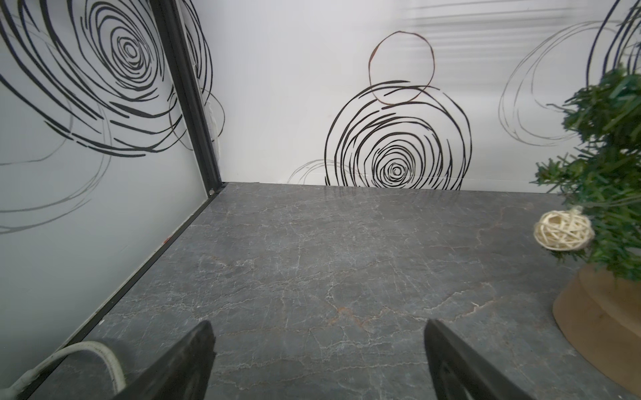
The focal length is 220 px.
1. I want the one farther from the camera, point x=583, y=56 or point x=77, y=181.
point x=583, y=56
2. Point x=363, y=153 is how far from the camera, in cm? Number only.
50.6
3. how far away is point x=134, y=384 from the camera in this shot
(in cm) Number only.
6.2
